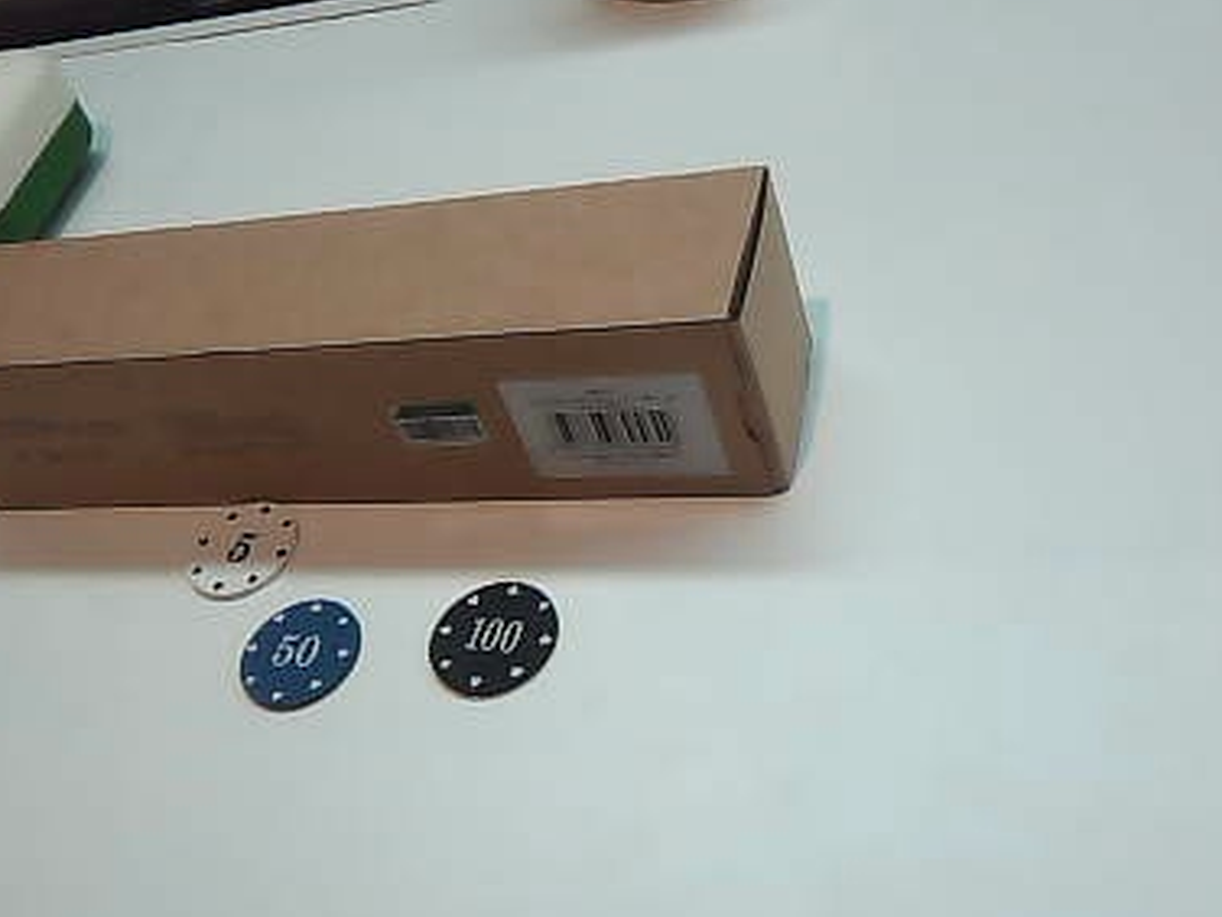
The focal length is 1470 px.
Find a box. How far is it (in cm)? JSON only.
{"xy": [554, 343], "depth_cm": 39.8}
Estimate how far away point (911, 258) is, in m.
0.467
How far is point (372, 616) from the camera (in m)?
0.441
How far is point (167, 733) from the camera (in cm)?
43.8
